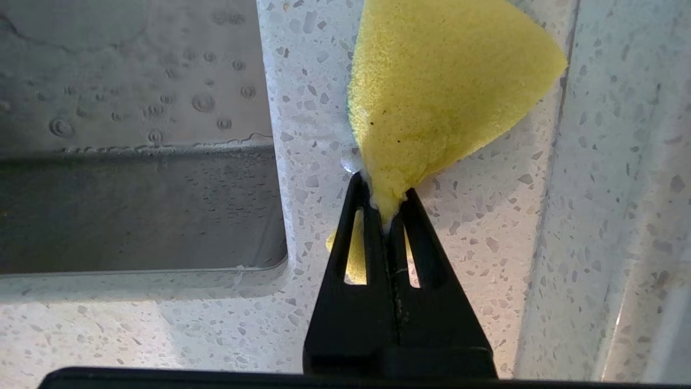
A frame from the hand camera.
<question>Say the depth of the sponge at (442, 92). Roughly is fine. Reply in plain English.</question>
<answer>It's 11 cm away.</answer>
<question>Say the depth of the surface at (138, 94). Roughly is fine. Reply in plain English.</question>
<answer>It's 33 cm away.</answer>
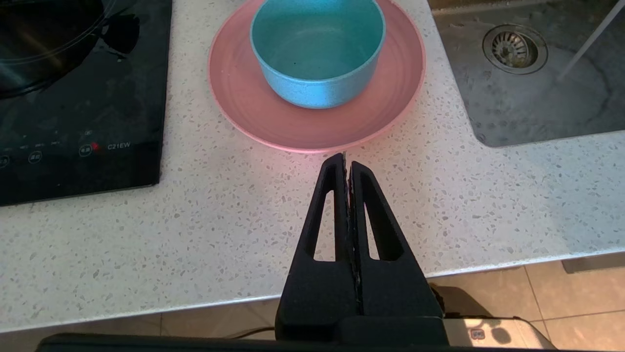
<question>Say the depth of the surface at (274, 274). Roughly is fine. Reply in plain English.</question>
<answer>It's 24 cm away.</answer>
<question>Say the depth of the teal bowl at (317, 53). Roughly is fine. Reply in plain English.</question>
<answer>It's 30 cm away.</answer>
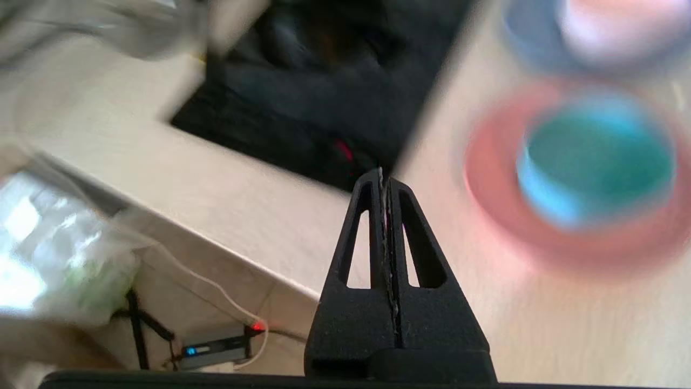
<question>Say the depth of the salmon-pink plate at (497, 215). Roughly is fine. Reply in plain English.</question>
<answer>It's 30 cm away.</answer>
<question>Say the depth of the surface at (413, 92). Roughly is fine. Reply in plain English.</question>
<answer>It's 40 cm away.</answer>
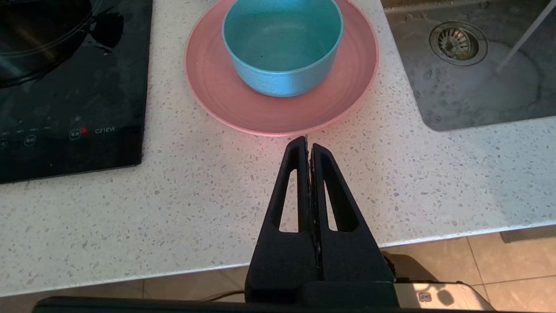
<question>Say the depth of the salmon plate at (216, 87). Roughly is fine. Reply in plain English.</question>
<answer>It's 28 cm away.</answer>
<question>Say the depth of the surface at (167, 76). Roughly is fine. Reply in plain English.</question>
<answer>It's 31 cm away.</answer>
